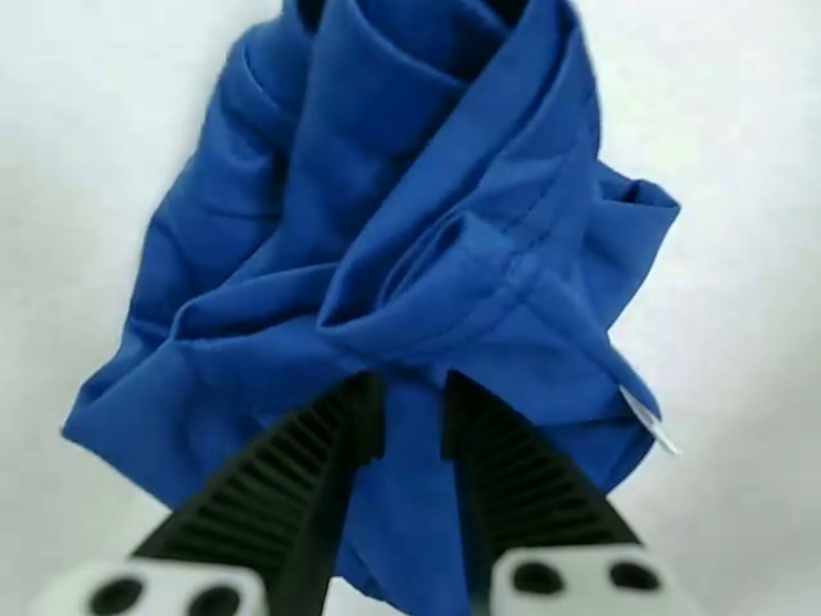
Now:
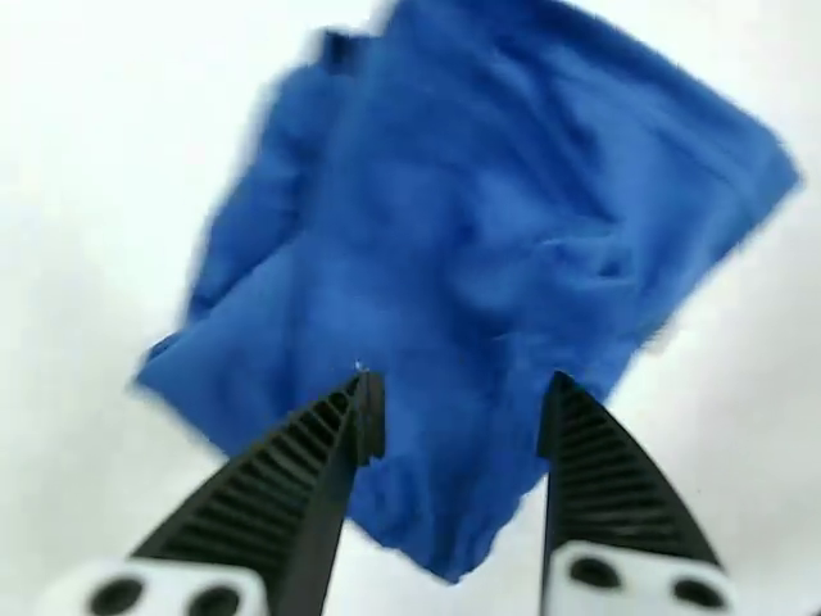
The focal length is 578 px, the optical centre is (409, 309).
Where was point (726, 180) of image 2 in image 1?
moved
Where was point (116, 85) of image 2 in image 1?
[25, 50]
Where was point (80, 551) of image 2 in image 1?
[32, 584]
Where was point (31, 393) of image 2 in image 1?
out of view
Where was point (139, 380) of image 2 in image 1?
[72, 427]
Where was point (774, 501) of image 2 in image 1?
[804, 522]
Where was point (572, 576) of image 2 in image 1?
on the gripper
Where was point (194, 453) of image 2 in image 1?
hidden
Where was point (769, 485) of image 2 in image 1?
[800, 507]
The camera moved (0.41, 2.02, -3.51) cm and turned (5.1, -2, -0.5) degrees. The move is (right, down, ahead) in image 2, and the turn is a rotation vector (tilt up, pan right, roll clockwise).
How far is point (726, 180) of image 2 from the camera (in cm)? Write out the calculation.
Same point in image 1: it moved, so can't triangulate
Estimated depth ≈ 17.0 cm
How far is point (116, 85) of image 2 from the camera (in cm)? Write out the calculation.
Same point in image 1: (25, 50)
Lens distortion: small
Without the rotation = (25, 50) rotated by (-5.1, 2, 0.5) degrees = (68, 111)
Shift in x = 68 - 116 = -48 px
Pixels from centre = 68 - 409 = -341 px
Depth = (focal length × move right - pixels from centre × move ahead) / shift = (578 × 0.41 - (-341) × (-3.51)) / (-48) = (236.98 - 1196.91) / (-48) = -959.93 / (-48) = 20.0 cm
